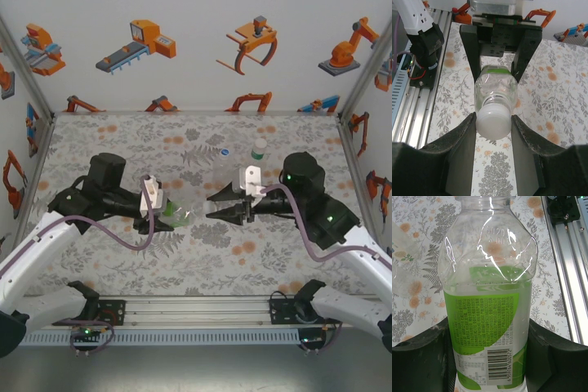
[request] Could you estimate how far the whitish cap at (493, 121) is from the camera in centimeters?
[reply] 14.8cm
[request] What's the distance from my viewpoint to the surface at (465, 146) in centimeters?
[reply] 9.1cm
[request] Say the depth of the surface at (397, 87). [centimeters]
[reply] 50.2cm
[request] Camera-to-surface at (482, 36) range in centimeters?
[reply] 23.2cm
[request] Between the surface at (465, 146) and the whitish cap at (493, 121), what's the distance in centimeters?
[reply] 5.9cm
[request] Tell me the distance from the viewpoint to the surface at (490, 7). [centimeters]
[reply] 14.6cm
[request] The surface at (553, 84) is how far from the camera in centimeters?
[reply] 63.2cm
